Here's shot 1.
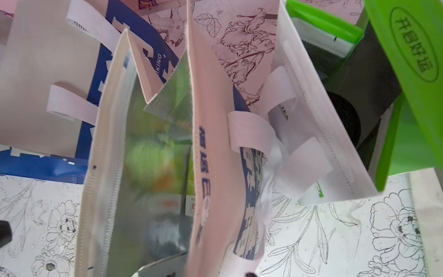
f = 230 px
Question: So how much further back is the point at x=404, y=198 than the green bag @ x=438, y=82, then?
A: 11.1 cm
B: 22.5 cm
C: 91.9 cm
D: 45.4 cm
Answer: B

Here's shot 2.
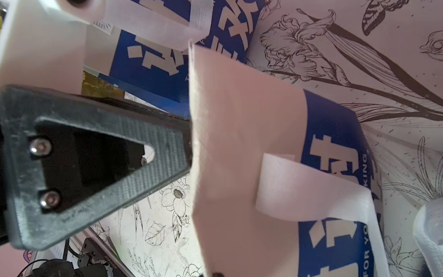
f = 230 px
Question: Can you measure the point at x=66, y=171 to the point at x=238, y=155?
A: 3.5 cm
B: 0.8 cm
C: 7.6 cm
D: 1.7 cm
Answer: C

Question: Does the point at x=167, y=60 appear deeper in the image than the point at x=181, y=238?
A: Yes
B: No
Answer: B

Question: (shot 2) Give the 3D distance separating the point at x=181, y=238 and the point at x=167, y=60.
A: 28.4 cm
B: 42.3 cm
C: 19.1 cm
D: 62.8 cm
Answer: A

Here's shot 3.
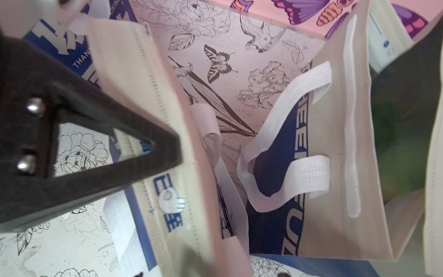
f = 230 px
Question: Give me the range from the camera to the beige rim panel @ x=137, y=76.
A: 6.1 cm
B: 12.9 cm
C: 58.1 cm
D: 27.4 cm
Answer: B

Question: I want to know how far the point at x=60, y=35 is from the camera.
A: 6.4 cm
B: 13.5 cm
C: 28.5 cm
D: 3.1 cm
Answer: C

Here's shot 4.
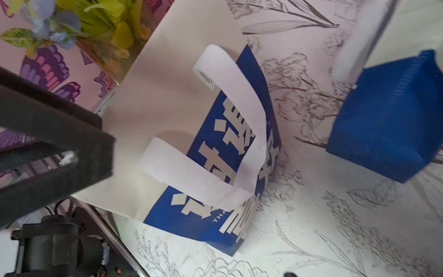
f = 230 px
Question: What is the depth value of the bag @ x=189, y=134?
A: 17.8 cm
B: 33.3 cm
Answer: A

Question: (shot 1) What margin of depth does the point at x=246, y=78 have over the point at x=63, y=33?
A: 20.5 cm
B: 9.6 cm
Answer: A

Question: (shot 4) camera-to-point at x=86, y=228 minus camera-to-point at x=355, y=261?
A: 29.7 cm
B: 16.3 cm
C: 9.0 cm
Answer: C

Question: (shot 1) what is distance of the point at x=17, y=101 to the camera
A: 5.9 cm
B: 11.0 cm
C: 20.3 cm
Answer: C

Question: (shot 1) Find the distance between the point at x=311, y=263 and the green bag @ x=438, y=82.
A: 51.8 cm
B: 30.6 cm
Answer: B

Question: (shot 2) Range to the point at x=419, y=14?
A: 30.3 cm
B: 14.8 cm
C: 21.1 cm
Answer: A

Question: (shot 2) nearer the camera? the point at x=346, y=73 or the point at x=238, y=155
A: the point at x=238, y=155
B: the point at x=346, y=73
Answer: A

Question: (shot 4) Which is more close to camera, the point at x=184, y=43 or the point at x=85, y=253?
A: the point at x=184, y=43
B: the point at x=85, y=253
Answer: A

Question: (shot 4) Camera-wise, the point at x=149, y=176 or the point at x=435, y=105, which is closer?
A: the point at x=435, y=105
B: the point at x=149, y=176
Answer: B

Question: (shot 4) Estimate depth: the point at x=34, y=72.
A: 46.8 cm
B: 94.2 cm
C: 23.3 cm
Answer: A

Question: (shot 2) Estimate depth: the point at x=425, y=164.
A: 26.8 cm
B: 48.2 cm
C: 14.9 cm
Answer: A

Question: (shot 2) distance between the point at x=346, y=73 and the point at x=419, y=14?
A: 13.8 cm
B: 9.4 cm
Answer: B

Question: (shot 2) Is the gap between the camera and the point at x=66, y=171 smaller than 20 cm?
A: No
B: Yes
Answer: B

